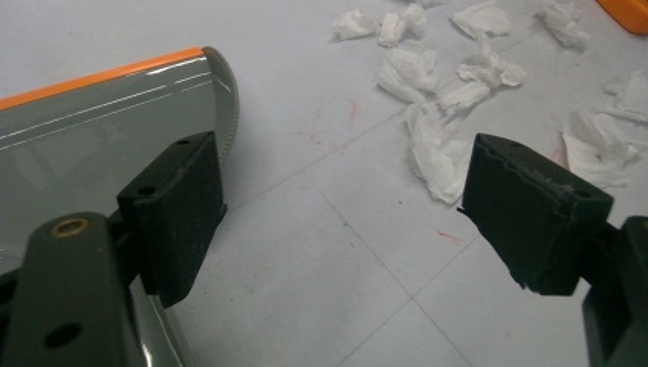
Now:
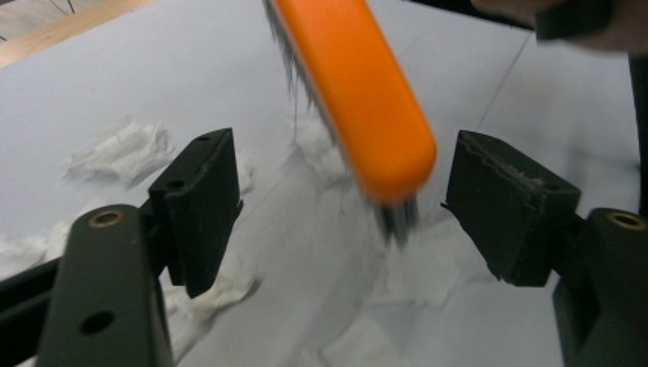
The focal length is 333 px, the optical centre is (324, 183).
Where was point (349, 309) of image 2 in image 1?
[587, 112]
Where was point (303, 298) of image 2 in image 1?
[554, 99]
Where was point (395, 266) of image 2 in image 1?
[619, 101]
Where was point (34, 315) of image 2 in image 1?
on the gripper
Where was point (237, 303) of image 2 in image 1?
[511, 89]
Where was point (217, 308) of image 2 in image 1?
[498, 87]
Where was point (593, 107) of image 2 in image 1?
out of view
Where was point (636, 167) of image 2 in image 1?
out of view
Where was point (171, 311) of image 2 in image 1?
[473, 77]
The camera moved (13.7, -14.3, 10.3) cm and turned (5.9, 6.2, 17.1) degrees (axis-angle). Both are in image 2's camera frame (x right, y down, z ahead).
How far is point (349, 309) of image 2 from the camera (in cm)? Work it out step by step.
Match in image 1: (587, 112)
Lens distortion: small
Corrected for the turn = (587, 112) rotated by (-5.9, -6.2, -17.1) degrees = (504, 89)
Disparity in y = 89 - 309 = -220 px
Pixels from centre = 89 - 183 = -94 px
Depth = (focal length * move down - pixels from centre * move ahead) / disparity = (333 * (-14.3) - (-94) * 10.3) / (-220) = (-4761.9 - (-968.2)) / (-220) = -3793.7 / (-220) = 17.2 cm
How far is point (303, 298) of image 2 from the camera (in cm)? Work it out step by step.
Match in image 1: (554, 99)
Lens distortion: small
Corrected for the turn = (554, 99) rotated by (-5.9, -6.2, -17.1) degrees = (473, 85)
Disparity in y = 85 - 298 = -213 px
Pixels from centre = 85 - 183 = -98 px
Depth = (focal length * move down - pixels from centre * move ahead) / disparity = (333 * (-14.3) - (-98) * 10.3) / (-213) = (-4761.9 - (-1009.4)) / (-213) = -3752.5 / (-213) = 17.6 cm
